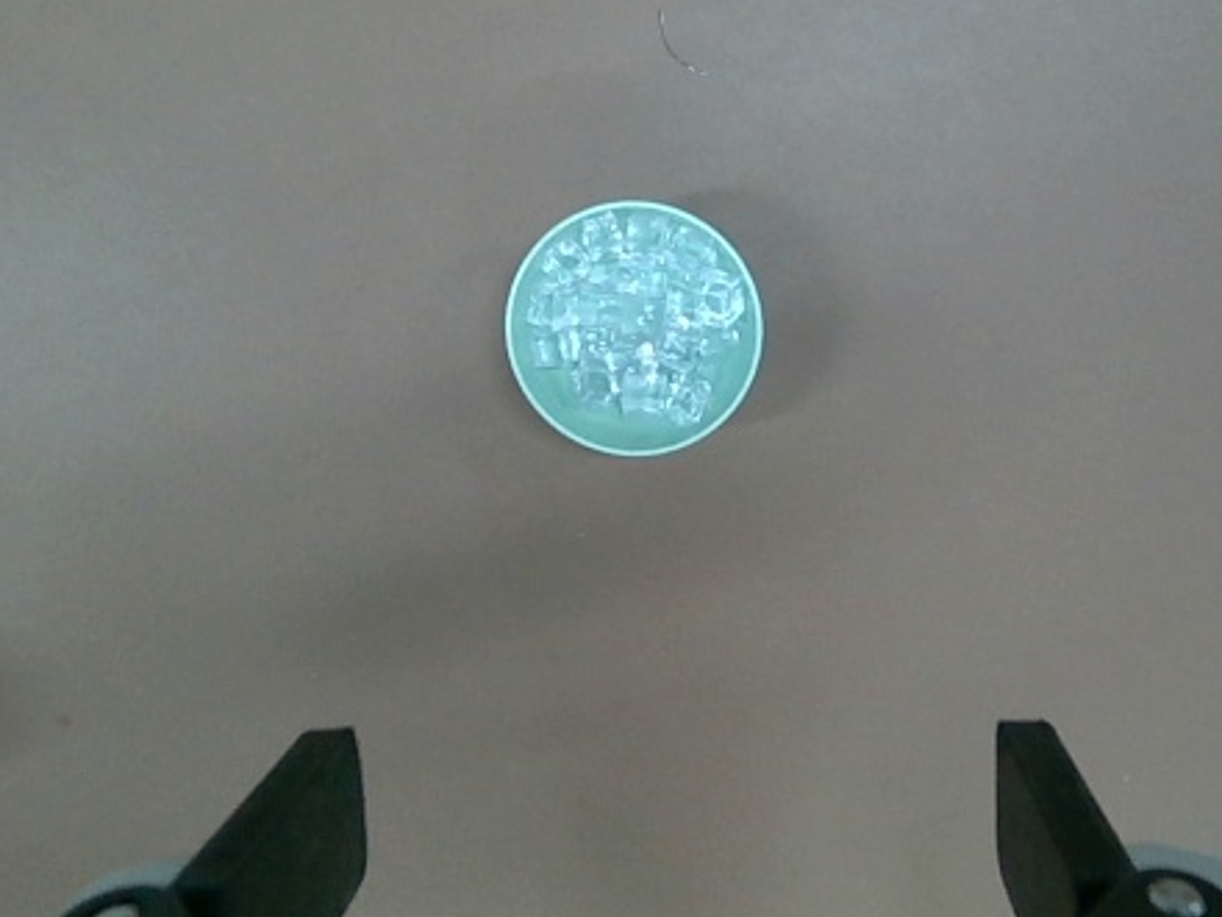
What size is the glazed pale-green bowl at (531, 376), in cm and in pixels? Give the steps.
Real span ~ 13.5 cm
Opposite edges: (557, 225), (712, 432)
Span in the image = sqrt((712 - 557)**2 + (432 - 225)**2) = 259 px
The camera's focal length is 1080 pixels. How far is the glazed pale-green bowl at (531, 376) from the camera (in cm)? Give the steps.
Distance from the camera = focal length * real span / span in the image = 1080 * 13.5 / 259 = 56.3 cm
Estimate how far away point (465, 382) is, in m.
0.618
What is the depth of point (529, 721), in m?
0.652
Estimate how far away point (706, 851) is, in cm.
66.7
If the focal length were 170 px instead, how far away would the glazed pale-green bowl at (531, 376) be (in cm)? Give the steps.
Distance from the camera = focal length * real span / span in the image = 170 * 13.5 / 259 = 8.9 cm
